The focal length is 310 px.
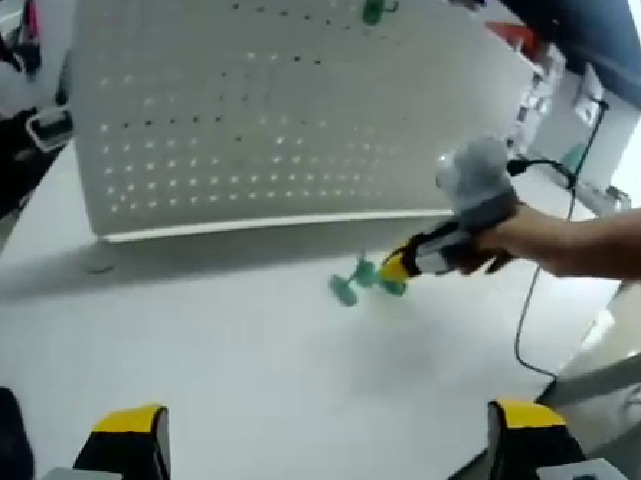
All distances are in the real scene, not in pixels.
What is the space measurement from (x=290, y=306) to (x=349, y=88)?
270 mm

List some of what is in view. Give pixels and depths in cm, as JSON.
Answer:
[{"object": "white table", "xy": [219, 387], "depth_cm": 23.5}, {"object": "upright perforated mounting plate", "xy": [277, 87], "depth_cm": 31.4}]

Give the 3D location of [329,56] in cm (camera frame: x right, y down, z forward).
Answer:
(0.9, -21.3, 31.1)

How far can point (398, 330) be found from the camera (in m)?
0.33

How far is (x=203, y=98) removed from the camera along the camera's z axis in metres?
0.29

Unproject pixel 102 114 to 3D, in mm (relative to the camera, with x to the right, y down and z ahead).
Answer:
(-226, -136, 242)

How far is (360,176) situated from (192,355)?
0.33m

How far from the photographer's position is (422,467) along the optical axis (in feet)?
0.67

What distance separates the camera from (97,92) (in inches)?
8.84

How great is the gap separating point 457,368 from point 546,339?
210 mm

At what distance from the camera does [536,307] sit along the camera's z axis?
1.399ft

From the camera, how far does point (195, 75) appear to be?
26.7 centimetres

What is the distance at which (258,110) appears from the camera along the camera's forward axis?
0.32m

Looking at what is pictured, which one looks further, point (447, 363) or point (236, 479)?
point (447, 363)

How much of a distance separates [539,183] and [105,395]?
1.74 m

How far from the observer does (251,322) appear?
0.30 meters

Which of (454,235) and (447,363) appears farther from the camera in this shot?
(447,363)

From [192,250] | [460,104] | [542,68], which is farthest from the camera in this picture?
[542,68]
